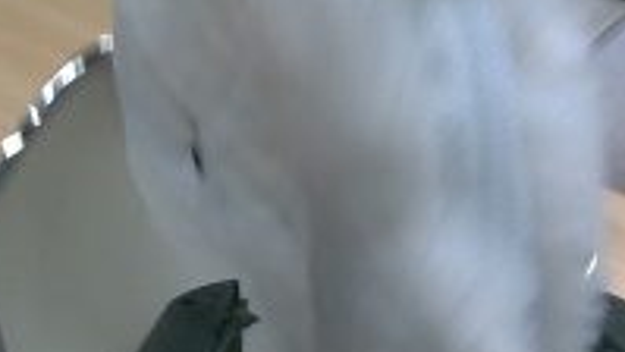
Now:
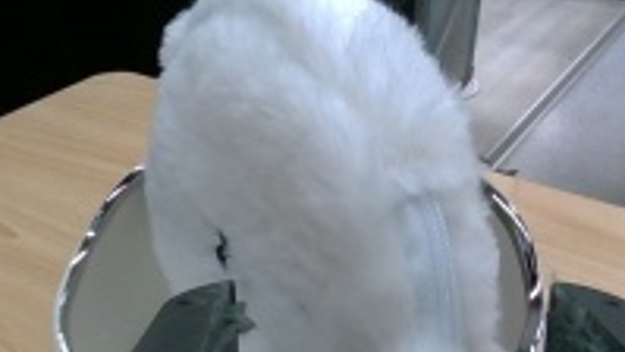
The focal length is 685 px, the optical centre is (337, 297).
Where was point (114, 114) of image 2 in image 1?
[88, 8]
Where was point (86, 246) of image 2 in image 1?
[25, 135]
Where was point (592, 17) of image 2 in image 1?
[592, 12]
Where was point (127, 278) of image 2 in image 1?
[74, 184]
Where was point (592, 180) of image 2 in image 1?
hidden
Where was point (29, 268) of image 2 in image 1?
out of view
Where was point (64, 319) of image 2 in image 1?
out of view
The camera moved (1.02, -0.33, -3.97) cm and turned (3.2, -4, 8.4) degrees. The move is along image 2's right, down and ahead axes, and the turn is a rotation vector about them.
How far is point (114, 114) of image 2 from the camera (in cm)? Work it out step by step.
Same point in image 1: (88, 8)
Lens distortion: small
Corrected for the turn = (88, 8) rotated by (-3.2, 4, -8.4) degrees = (110, 92)
Shift in y = 92 − 114 = -22 px
Pixels from centre = 92 − 297 = -205 px
Depth = (focal length × move down − pixels from centre × move ahead) / shift = (685 × (-0.33) − (-205) × (-3.97)) / (-22) = (-226.05 − 813.85) / (-22) = -1039.9 / (-22) = 47.3 cm
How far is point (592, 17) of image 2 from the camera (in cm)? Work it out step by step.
Same point in image 1: (592, 12)
Lens distortion: small
Corrected for the turn = (592, 12) rotated by (-3.2, 4, -8.4) degrees = (599, 11)
Shift in x = 599 − 592 = 7 px, too small to triangulate
Depth by eye ≈ 260.7 cm
